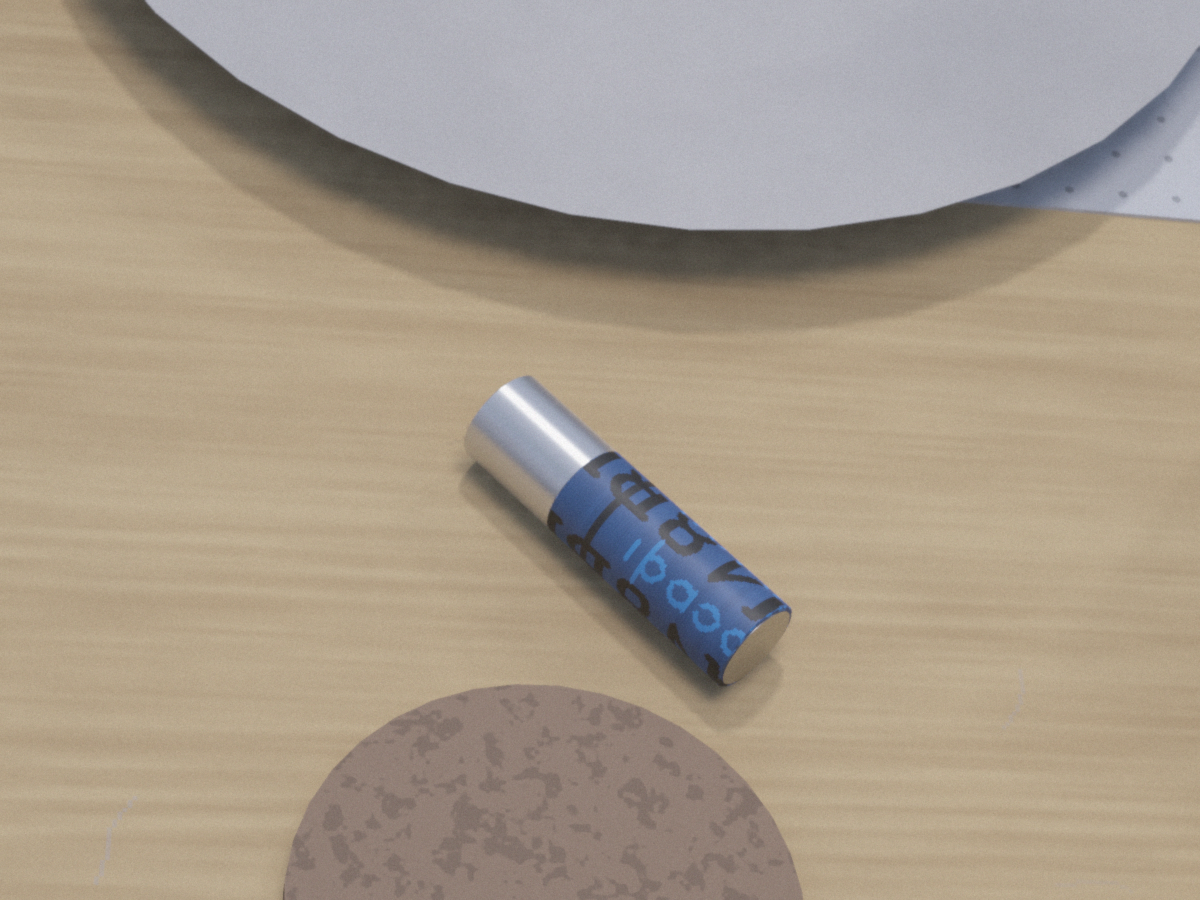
Input: Range to the battery at column 627, row 530 in mm? No need to be exact.
Output: 502
Input: What's the z-distance of pixel column 843, row 32 from the camera in mm? No need to be exact.
Output: 604
Input: how far away is pixel column 64, row 891 from the camera in this shot
(in mm) No need to be exact.
Output: 463
